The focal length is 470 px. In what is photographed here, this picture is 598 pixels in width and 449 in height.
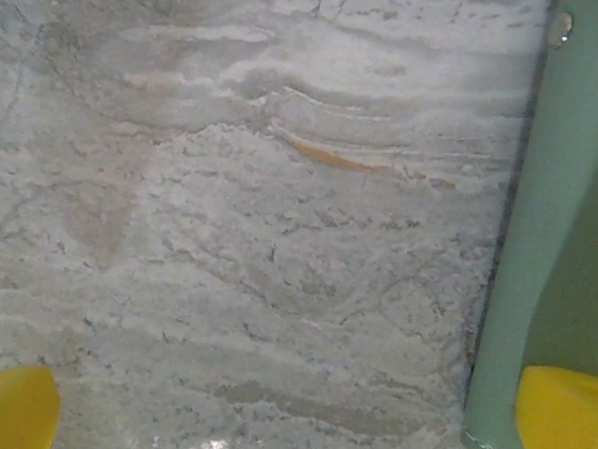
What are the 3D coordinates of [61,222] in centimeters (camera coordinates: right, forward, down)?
(-5.4, 10.4, 0.0)

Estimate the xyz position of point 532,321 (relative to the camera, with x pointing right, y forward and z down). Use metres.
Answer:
(0.046, 0.093, 0.019)

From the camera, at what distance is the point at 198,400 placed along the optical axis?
10.7 centimetres

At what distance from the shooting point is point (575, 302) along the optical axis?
0.09 m

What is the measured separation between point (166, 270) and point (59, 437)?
1.84 inches

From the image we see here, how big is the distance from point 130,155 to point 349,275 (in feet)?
0.18

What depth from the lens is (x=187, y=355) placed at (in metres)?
0.11

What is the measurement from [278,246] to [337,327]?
23 mm

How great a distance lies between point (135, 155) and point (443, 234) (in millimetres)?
72

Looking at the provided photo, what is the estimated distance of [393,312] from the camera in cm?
10.7

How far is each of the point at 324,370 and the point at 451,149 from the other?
58mm

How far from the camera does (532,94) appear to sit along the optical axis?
10.6 cm

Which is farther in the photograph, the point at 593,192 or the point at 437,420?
the point at 437,420

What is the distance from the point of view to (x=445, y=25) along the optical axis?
4.11 inches

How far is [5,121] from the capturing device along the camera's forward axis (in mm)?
102

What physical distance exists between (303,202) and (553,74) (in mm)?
55

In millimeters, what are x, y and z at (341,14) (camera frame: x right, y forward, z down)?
(10, 104, -47)

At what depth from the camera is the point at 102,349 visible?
105 millimetres

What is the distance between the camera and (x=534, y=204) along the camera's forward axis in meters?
0.09
